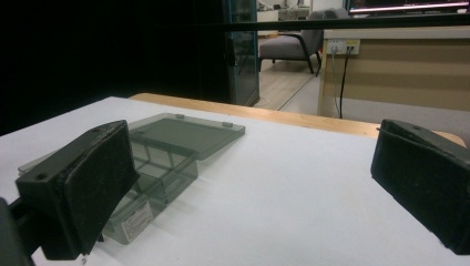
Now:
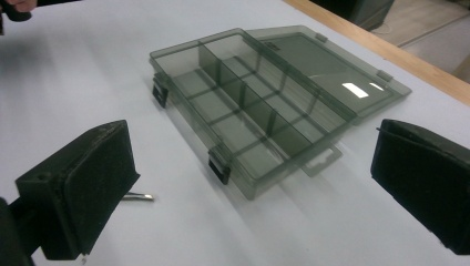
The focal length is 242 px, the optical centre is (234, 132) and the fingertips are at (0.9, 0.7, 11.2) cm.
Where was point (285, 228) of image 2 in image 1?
[159, 252]
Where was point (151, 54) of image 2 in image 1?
[19, 168]
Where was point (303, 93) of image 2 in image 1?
[162, 154]
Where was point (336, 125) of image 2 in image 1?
[179, 162]
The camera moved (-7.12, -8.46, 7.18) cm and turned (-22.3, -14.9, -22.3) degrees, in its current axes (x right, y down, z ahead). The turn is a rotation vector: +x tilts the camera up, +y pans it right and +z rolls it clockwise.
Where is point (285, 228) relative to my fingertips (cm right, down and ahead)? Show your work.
Same point in image 1: (159, 252)
Lens distortion: small
Corrected for the turn = (159, 252) rotated by (22.3, 14.9, 22.3) degrees = (210, 127)
Shift in y = 127 - 228 = -101 px
Pixels from centre = 127 - 132 = -5 px
Depth = (focal length * move down - pixels from centre * move ahead) / shift = (242 * (-8.46) - (-5) * 7.18) / (-101) = (-2047.32 - (-35.9)) / (-101) = -2011.42 / (-101) = 19.9 cm
Right of the camera = (x - centre x) * depth / focal length = (285 - 234) * 19.9 / 242 = 4.2 cm
Down from the camera = (y - centre y) * depth / focal length = (228 - 132) * 19.9 / 242 = 7.9 cm
From the fingertips = (right, down, depth) - fingertips = (4.2, 7.9, 19.9) - (0.9, 0.7, 11.2) = (3.3, 7.2, 8.7) cm
Is that point where the fingertips would close? no
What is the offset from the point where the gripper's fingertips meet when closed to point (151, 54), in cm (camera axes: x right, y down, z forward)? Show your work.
Same point in image 1: (19, 168)
Lens distortion: small
Corrected for the turn = (19, 168) rotated by (22.3, 14.9, 22.3) degrees = (120, 10)
Shift in y = 10 - 54 = -44 px
Pixels from centre = 10 - 132 = -122 px
Depth = (focal length * move down - pixels from centre * move ahead) / shift = (242 * (-8.46) - (-122) * 7.18) / (-44) = (-2047.32 - (-875.96)) / (-44) = -1171.36 / (-44) = 26.6 cm
Right of the camera = (x - centre x) * depth / focal length = (151 - 234) * 26.6 / 242 = -9.1 cm
Down from the camera = (y - centre y) * depth / focal length = (54 - 132) * 26.6 / 242 = -8.6 cm
From the fingertips = (right, down, depth) - fingertips = (-9.1, -8.6, 26.6) - (0.9, 0.7, 11.2) = (-10.0, -9.3, 15.4) cm
Is that point where the fingertips would close? no
